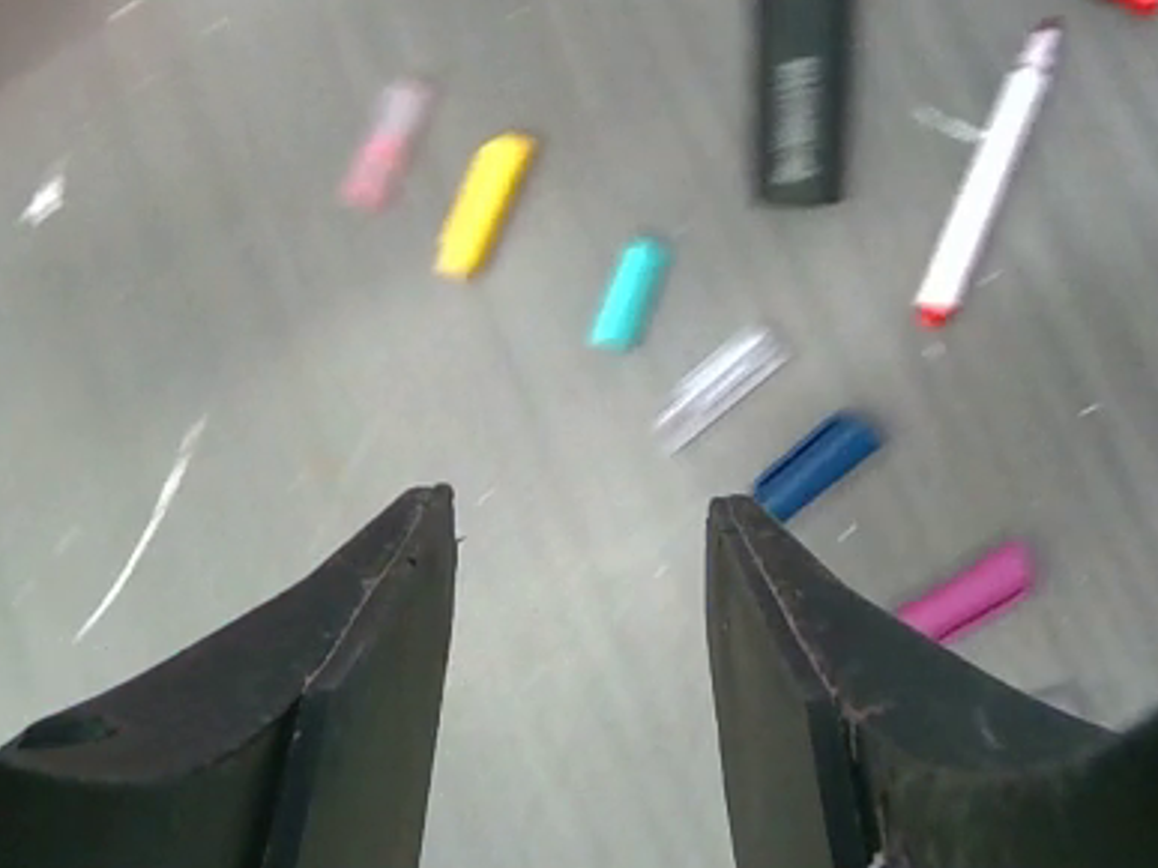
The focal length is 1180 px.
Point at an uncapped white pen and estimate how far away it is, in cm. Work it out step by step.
Position in the image: (991, 208)
Edges: (929, 325), (1048, 25)
Size in pixels = √((1048 - 929)² + (325 - 25)²) = 323 px
Physical size ≈ 8.6 cm
Distance = focal length × physical size / size in pixels = 1180 × 8.6 / 323 = 31.4 cm
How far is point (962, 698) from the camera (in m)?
0.08
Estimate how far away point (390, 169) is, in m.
0.36
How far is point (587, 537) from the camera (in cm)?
33.9
